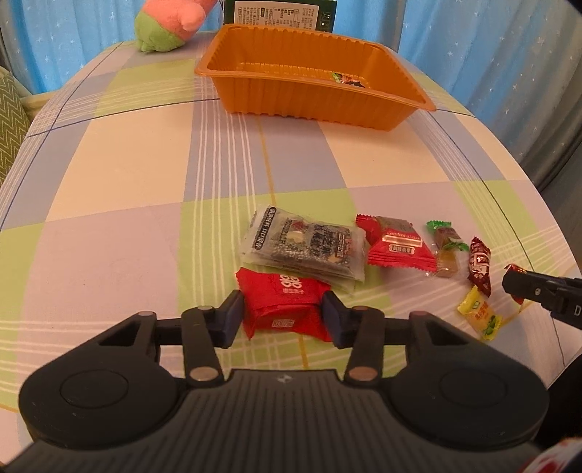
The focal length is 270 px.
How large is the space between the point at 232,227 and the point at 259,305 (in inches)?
3.24

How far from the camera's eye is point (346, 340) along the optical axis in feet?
0.320

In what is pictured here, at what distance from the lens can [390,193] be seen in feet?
0.824

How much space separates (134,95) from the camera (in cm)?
31.1

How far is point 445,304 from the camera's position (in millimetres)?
187

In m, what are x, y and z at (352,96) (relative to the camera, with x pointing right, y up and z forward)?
(0.073, 0.143, 0.261)

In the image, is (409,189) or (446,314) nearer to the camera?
(446,314)

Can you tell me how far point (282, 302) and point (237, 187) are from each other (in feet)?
0.406

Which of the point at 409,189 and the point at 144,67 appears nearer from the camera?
the point at 409,189

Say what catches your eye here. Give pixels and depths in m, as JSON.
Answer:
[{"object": "red wafer pack", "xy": [398, 243], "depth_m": 0.171}, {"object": "checked tablecloth", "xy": [138, 203], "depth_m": 0.209}, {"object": "red square packet", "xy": [282, 305], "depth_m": 0.140}, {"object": "grey seaweed pack", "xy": [303, 247], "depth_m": 0.179}]

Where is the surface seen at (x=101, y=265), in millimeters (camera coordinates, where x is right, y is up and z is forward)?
(-139, -27, 172)

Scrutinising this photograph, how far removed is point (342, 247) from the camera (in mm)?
182

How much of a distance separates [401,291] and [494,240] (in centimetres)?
15.4

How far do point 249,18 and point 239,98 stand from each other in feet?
0.792

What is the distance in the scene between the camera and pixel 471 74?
67.5 centimetres

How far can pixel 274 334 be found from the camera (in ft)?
0.535

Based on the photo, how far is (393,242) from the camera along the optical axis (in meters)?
0.171

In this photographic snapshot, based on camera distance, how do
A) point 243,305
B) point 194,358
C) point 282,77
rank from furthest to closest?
point 282,77 → point 243,305 → point 194,358
